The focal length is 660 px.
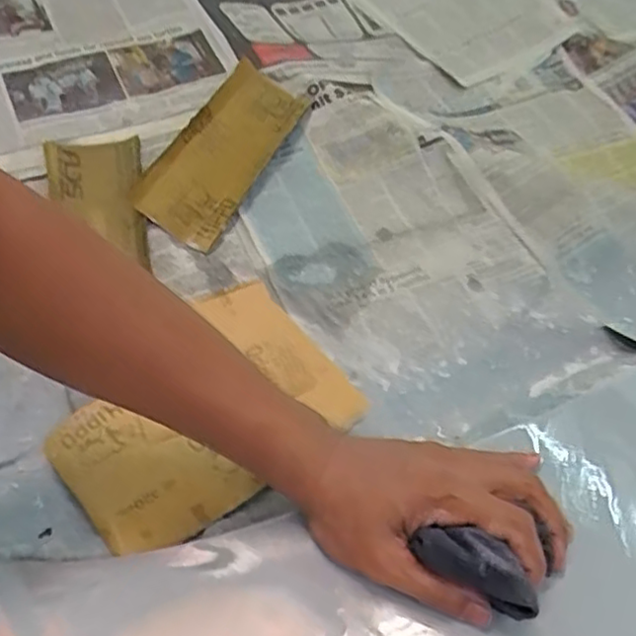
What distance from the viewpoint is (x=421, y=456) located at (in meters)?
0.421

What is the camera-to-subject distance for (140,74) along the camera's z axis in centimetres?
69.1

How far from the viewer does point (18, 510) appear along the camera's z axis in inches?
18.10

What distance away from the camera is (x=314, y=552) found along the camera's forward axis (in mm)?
417

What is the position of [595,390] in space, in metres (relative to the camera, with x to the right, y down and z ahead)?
(0.227, 0.059, 0.538)

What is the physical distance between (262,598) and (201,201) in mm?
366

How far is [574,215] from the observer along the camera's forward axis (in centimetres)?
64.7

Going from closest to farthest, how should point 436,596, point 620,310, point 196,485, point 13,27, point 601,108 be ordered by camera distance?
1. point 436,596
2. point 196,485
3. point 620,310
4. point 13,27
5. point 601,108

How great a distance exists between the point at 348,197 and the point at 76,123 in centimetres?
27.5

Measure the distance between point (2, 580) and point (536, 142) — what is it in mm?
689

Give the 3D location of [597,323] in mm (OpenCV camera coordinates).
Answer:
(260, 5, 610)

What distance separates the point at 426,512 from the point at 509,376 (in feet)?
0.743

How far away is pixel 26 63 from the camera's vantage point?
0.686 m

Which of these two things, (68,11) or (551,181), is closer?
(551,181)

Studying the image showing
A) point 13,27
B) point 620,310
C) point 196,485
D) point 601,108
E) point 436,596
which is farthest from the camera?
point 601,108

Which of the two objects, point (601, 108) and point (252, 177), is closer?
point (252, 177)

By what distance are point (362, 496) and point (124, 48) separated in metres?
0.557

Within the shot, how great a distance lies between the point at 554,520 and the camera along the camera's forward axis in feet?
1.293

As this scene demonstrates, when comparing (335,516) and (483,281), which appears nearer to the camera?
(335,516)

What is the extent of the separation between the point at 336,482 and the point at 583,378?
0.909 feet

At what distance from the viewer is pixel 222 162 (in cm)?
63.5

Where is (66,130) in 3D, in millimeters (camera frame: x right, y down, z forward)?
(-243, -181, 637)

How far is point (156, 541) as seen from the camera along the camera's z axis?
0.435 metres
